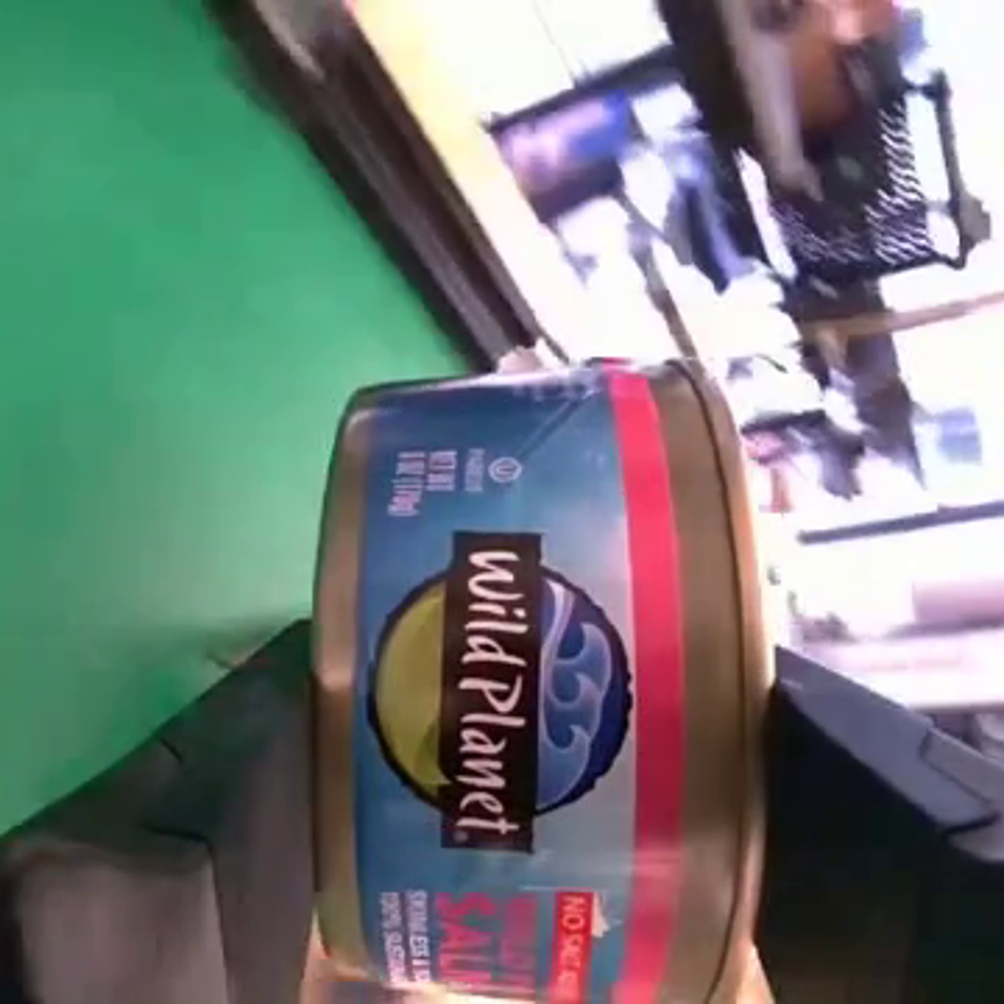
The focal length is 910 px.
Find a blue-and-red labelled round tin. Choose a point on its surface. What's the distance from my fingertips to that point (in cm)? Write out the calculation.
Where the fingertips would meet: pixel (526, 659), depth ≈ 10.9 cm
Blue-and-red labelled round tin: pixel (545, 651), depth ≈ 8.3 cm
Forward = object depth − fingertip depth = 8.3 − 10.9 = -2.6 cm
Right of the fingertips ≈ -0.1 cm
Down from the fingertips ≈ -0.5 cm
Distance = √(forward² + right² + down²) = √((-2.6)² + (-0.1)² + (-0.5)²) = 2.6 cm
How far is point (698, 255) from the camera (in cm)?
253.2
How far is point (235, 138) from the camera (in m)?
0.368
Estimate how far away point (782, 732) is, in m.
0.080
